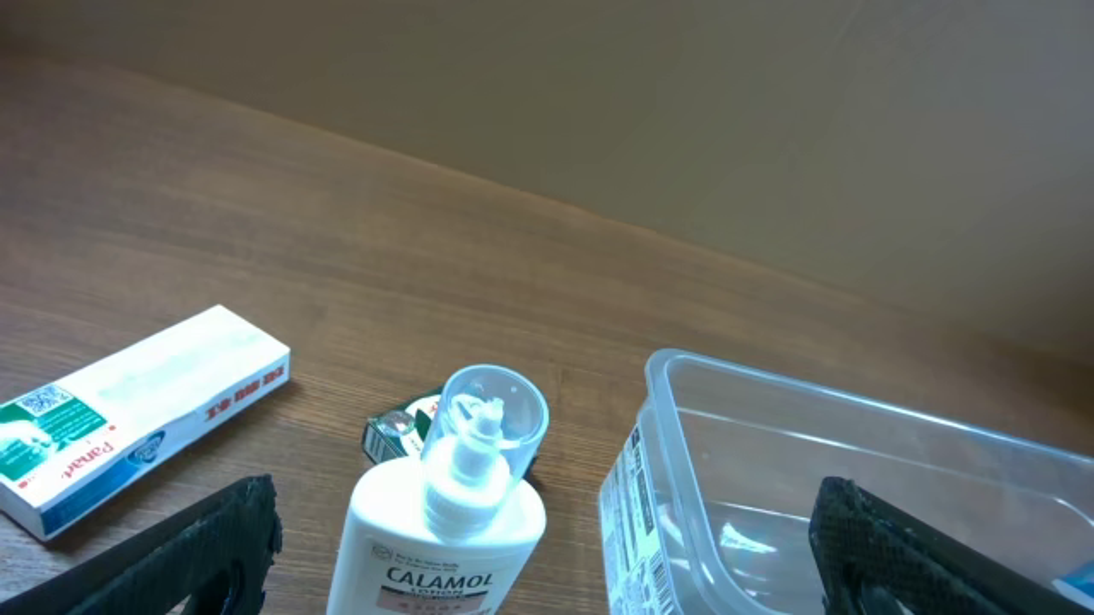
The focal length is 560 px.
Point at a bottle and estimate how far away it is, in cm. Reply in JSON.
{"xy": [447, 518], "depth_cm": 15.3}
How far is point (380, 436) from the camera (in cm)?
27.3
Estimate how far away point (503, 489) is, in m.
0.158
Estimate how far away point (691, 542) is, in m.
0.189
